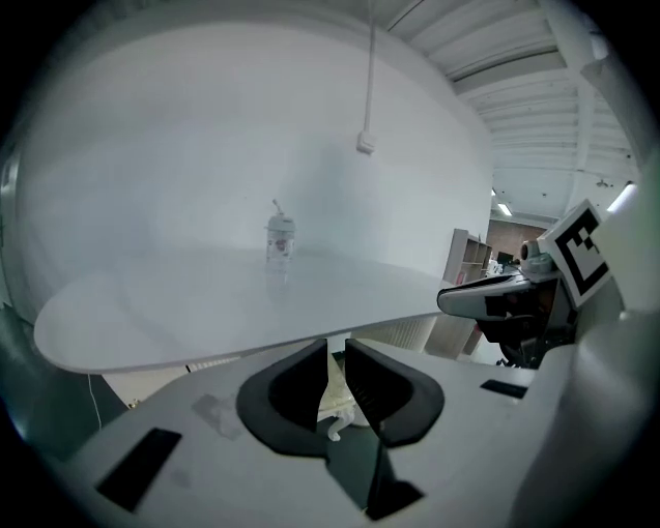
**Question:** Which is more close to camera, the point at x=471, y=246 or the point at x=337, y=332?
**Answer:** point at x=337, y=332

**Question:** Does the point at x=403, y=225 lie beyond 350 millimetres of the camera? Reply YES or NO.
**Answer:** YES.

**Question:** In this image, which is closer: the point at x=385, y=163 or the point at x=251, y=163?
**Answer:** point at x=251, y=163

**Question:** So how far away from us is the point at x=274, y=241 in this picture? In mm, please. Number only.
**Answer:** 460

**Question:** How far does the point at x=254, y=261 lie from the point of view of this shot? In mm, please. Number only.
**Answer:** 449

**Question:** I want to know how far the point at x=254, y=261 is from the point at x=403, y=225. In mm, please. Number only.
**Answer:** 811

